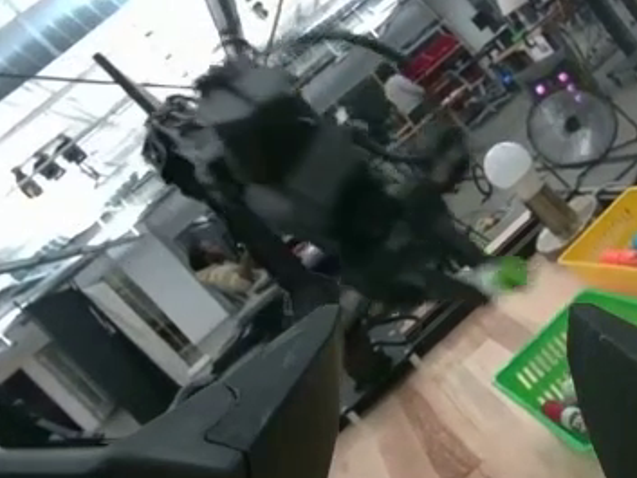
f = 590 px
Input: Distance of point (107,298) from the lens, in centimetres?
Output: about 435.3cm
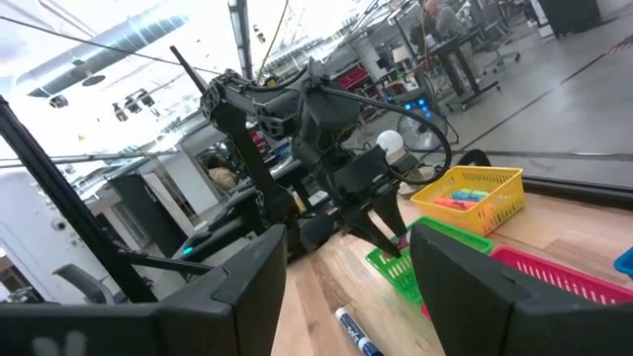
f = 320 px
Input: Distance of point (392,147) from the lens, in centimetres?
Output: about 69.3cm
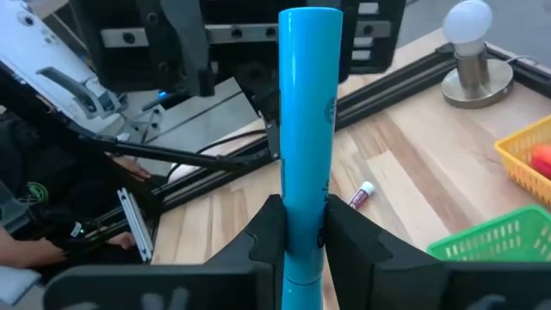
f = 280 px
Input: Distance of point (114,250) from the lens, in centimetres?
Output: about 65.0cm
